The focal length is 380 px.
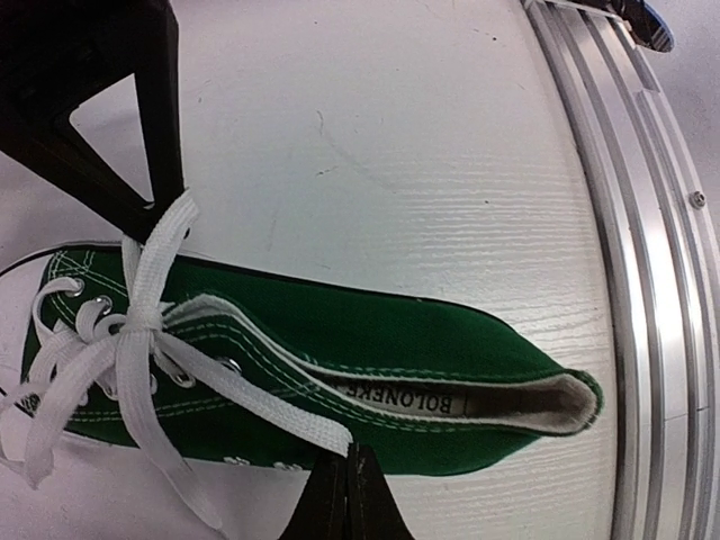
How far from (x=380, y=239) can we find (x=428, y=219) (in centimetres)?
2.5

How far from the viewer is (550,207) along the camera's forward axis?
180 mm

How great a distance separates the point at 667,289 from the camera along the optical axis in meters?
0.15

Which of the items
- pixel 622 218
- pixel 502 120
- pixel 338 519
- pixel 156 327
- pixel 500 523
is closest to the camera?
pixel 338 519

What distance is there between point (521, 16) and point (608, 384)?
25.4 centimetres

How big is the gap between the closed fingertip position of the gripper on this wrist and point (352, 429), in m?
0.009

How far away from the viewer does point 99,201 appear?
0.10 metres

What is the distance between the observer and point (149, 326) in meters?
0.10

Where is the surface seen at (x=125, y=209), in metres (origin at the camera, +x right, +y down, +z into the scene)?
(-0.072, -0.017, 0.107)

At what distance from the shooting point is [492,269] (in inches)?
6.71

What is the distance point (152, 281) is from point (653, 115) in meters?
0.29

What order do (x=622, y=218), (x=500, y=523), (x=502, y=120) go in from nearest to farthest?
(x=500, y=523), (x=622, y=218), (x=502, y=120)

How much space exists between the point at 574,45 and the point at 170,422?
0.31 m

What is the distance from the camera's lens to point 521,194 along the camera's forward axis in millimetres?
182

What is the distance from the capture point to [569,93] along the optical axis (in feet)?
0.65

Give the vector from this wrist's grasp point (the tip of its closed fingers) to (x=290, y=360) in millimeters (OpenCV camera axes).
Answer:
(-17, -24, 13)

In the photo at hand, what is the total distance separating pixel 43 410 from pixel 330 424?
3.27 inches

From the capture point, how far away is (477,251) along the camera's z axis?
17.3cm

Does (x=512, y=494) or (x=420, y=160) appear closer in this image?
(x=512, y=494)

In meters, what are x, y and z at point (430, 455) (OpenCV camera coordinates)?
(0.023, 0.056, 0.101)

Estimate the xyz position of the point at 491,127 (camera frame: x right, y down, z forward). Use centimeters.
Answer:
(7.8, -7.4, 19.3)

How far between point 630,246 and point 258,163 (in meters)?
0.20

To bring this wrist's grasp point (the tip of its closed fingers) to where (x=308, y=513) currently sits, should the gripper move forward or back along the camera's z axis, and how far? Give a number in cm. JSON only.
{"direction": "back", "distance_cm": 3.2}

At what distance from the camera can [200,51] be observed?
0.690ft

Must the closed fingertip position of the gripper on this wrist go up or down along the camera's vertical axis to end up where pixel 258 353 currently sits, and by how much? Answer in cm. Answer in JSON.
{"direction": "up", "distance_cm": 2.6}

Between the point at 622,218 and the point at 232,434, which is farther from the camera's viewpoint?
the point at 622,218

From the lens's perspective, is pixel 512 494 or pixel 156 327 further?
pixel 512 494
